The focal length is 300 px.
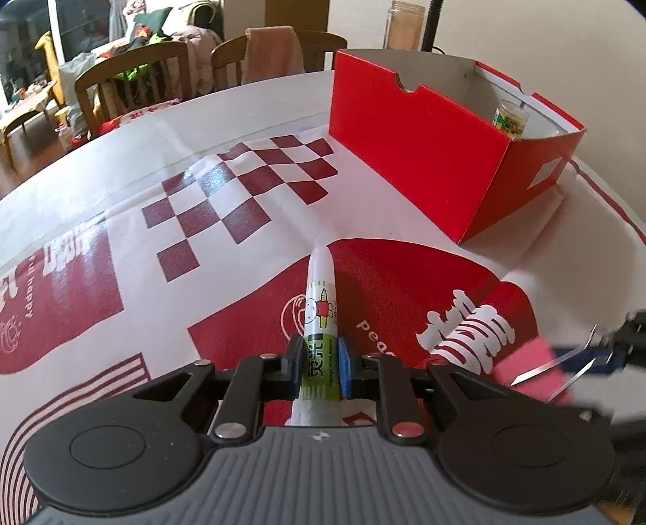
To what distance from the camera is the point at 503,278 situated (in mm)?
215

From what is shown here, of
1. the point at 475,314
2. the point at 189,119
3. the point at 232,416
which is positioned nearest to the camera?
the point at 232,416

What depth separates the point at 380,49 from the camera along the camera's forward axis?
271mm

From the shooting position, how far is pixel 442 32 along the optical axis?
0.575m

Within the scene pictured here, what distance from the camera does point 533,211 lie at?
27.8 cm

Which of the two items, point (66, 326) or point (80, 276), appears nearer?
point (66, 326)

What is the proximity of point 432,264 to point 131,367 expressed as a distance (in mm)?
225

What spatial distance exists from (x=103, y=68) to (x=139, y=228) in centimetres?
99.2

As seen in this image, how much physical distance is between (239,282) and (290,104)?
307 mm

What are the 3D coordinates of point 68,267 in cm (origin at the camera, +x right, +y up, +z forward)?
(-22.0, 0.1, 19.8)

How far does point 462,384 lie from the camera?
0.081 meters

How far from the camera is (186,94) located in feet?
3.074

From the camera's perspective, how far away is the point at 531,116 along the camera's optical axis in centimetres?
31.6

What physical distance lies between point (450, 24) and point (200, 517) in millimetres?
926

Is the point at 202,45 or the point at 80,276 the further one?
the point at 202,45

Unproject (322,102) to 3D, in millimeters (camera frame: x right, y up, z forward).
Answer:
(5, 246, 399)

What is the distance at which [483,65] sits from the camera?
0.339 m

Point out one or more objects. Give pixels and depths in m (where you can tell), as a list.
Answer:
- glass jar (405,24)
- small green-labelled jar (510,119): 0.282 m
- open red cardboard box (427,158): 0.226 m
- black lamp post (432,24): 0.427 m
